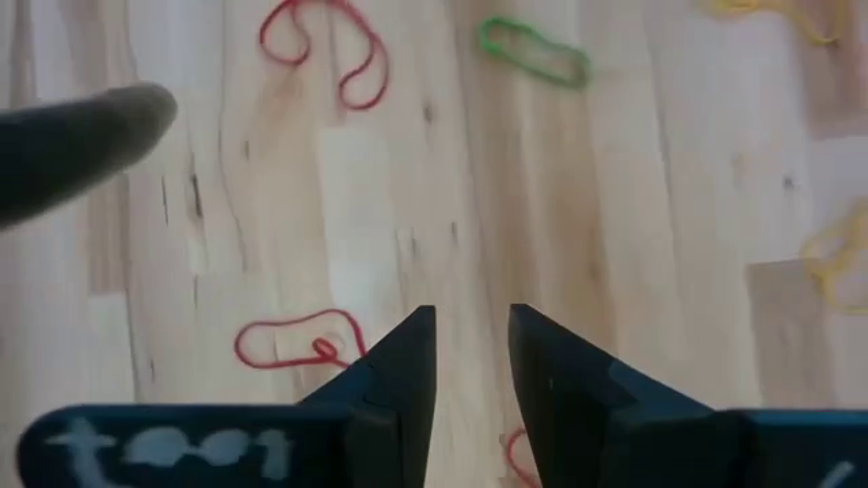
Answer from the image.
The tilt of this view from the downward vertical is 3°.
